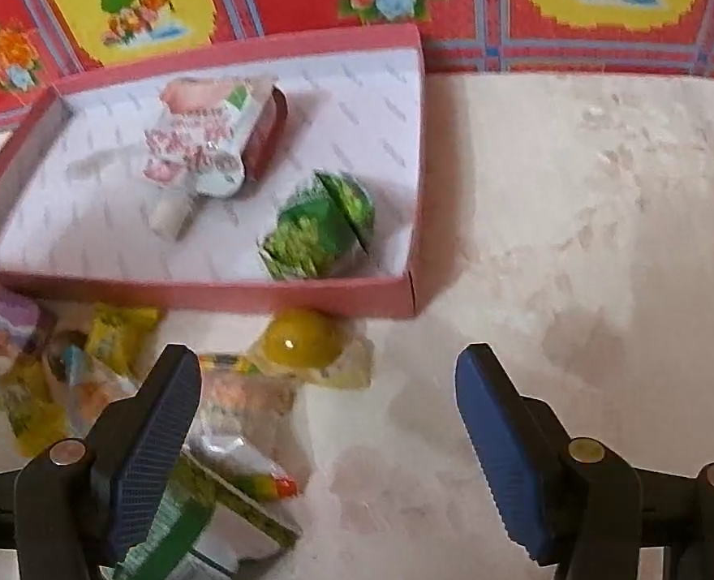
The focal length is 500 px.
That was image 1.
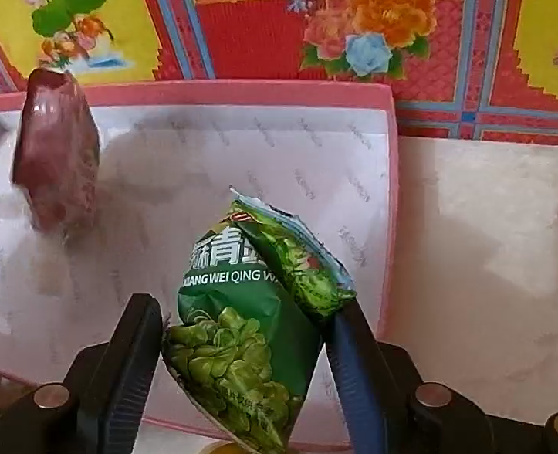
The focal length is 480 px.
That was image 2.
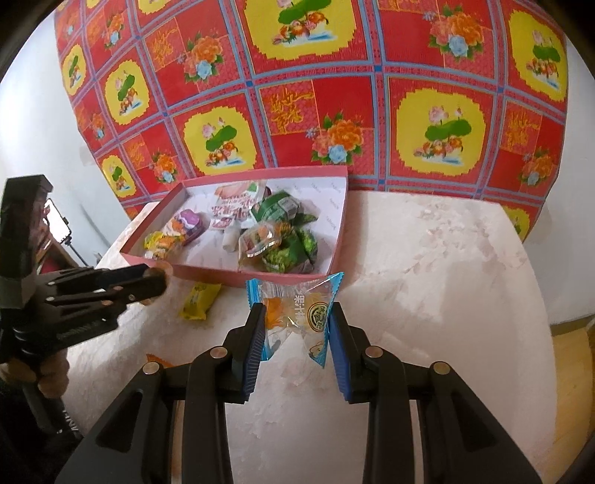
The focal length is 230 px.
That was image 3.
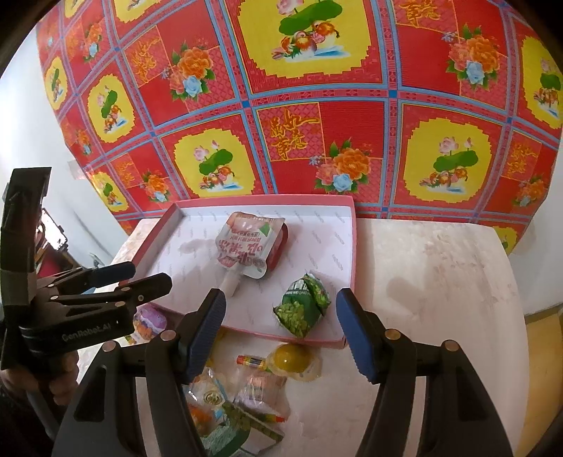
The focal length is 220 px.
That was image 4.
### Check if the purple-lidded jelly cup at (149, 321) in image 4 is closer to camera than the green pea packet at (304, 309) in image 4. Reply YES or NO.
NO

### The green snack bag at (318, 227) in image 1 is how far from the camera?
around 18.3 cm

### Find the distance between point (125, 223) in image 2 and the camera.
around 23.9 cm

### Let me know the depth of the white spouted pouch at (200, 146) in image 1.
around 23.4 cm

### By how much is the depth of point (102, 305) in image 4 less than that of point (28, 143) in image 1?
20.2 cm

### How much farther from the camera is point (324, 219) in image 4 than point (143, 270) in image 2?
5.1 cm

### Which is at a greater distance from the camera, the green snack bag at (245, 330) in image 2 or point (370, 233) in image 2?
point (370, 233) in image 2

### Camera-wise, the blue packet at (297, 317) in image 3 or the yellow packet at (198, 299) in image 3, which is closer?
the blue packet

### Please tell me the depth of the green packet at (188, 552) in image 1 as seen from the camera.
around 13.0 cm

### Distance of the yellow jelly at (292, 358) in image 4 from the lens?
around 15.1 cm

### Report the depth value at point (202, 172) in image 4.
around 27.6 cm

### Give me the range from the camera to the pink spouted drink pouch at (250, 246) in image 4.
around 22.8 cm

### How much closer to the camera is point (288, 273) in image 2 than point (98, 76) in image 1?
19.2 cm

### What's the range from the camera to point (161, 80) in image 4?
around 17.6 cm

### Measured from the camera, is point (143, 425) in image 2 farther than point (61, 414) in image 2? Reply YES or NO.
YES

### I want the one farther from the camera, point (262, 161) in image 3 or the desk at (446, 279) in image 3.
point (262, 161) in image 3

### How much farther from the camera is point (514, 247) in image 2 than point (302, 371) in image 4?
5.4 cm

